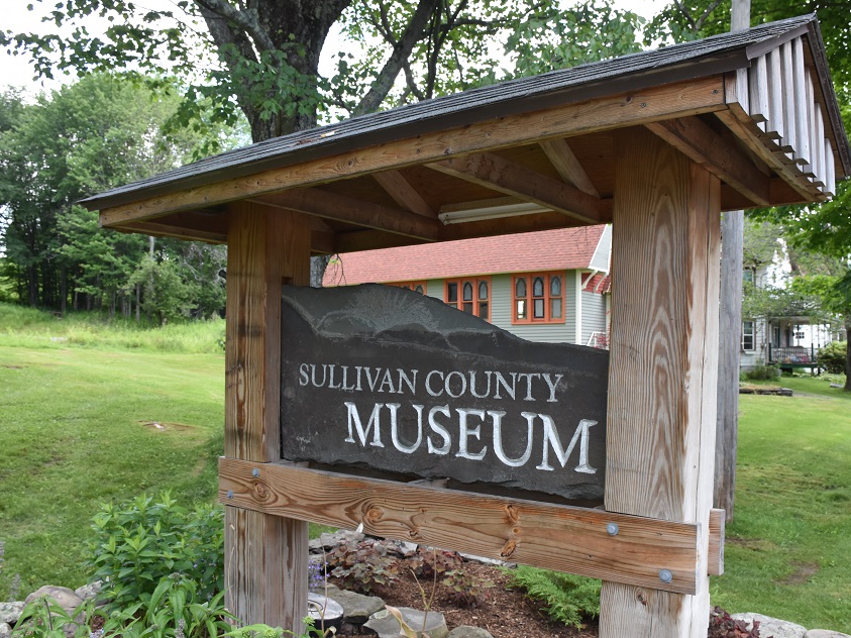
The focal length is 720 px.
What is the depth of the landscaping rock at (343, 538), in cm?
527.0
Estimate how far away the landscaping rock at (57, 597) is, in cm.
406.2
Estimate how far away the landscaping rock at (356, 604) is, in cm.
410.2
